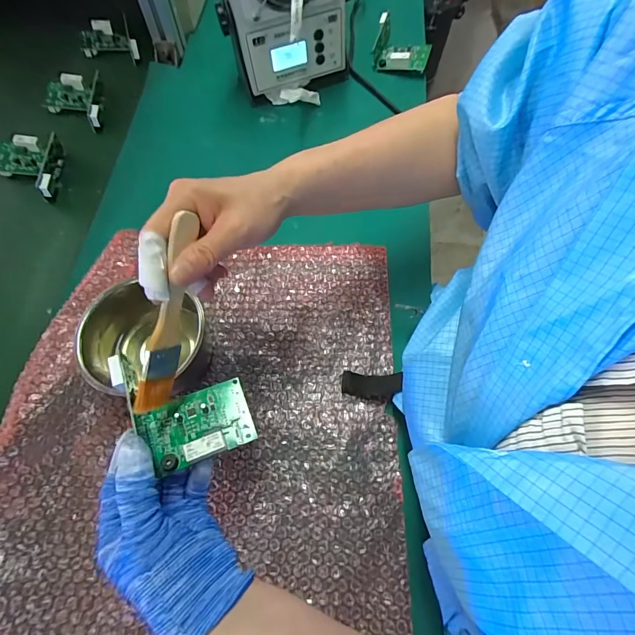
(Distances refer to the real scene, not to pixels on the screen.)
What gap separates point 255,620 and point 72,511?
0.780 ft

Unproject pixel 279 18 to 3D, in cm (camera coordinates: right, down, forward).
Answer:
(-4.9, -38.7, 47.4)

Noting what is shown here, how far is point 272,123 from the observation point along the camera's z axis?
56.2 cm

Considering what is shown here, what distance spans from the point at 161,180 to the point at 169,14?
0.26 meters

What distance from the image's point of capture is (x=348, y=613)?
318 millimetres

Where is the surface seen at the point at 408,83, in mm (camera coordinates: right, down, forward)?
(145, -372, 582)

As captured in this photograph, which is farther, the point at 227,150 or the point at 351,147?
the point at 227,150

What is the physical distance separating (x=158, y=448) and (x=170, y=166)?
1.495 feet

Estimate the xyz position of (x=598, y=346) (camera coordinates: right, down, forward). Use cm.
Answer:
(12.4, 1.3, 16.2)

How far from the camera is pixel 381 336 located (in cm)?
42.3

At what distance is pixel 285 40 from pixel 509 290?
49.9 cm

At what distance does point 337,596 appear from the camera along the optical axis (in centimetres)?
32.2

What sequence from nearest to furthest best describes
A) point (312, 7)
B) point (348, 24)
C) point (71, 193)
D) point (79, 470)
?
1. point (79, 470)
2. point (312, 7)
3. point (71, 193)
4. point (348, 24)

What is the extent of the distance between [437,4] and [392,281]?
1.39m

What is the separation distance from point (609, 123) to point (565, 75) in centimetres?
5.0

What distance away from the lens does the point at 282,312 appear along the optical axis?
0.44 m

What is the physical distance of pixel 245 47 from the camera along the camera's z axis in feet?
1.66

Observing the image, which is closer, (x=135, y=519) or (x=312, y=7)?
(x=135, y=519)

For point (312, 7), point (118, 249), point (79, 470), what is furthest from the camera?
point (312, 7)

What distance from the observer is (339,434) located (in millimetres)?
378

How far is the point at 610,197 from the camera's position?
0.17 metres

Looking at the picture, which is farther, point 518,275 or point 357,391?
point 357,391

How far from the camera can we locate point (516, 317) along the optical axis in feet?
0.68
